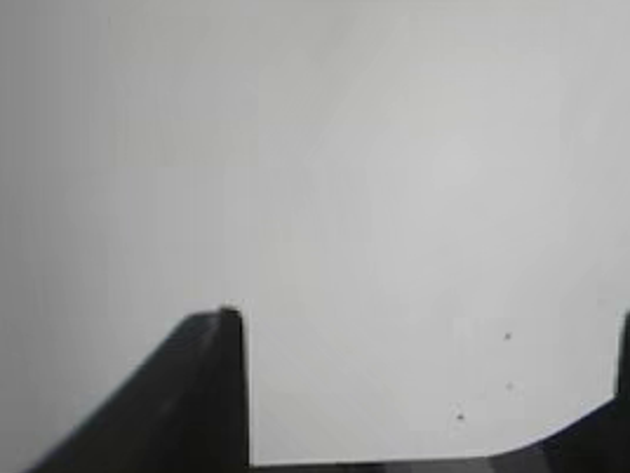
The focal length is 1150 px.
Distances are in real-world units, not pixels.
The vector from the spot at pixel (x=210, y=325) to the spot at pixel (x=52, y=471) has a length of three centimetres.
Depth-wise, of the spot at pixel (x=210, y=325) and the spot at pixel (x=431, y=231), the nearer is the spot at pixel (x=210, y=325).
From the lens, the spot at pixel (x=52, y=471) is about nine centimetres away.
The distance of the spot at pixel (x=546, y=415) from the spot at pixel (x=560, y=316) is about three centimetres.
